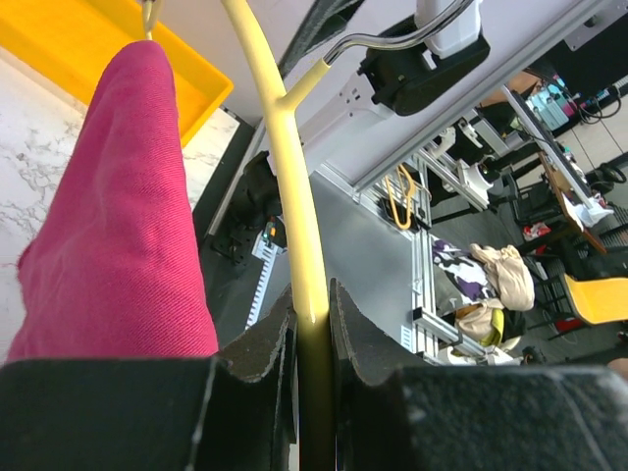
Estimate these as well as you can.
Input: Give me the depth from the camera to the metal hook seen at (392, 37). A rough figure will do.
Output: ~18 inches
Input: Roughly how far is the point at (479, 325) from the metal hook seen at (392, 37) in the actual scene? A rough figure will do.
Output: ~37 inches
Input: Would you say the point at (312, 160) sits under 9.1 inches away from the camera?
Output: no
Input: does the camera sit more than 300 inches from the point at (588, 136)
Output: no
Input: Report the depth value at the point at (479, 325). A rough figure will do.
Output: ~45 inches
